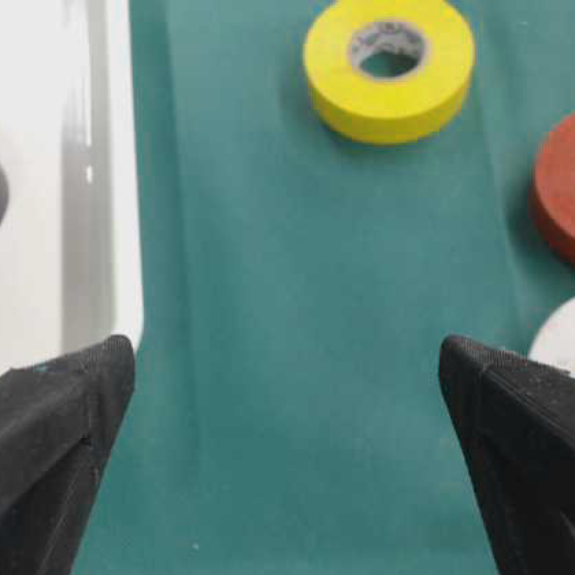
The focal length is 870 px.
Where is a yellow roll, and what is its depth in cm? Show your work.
Location: (370, 108)
Endpoints: (307, 72), (470, 72)
Apparent size = 470 − 307 = 163 px
True size ≈ 7.1 cm
Depth = focal length × true size / apparent size = 870 × 7.1 / 163 = 37.9 cm
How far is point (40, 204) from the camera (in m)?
0.387
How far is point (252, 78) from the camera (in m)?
0.408
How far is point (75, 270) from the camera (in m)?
0.371
